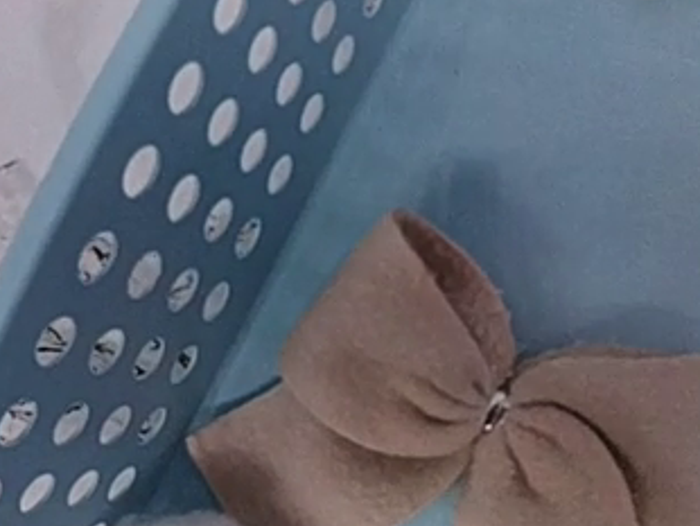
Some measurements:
Query: What's the z-distance of the point at 394,346 from the camera? Roughly is fine. Say it as you would aloud.
Result: One hundred forty-eight millimetres
Query: Is the point at 123,312 or the point at 111,25 the nearer one?
Result: The point at 123,312
Query: Please identify which of the point at 504,44 and the point at 64,317 is nearest the camera.
Result: The point at 64,317
Query: Determine the distance from the point at 123,312 to the point at 64,317. Roughly is fine. Say it as you would aloud.
Result: Fifteen millimetres
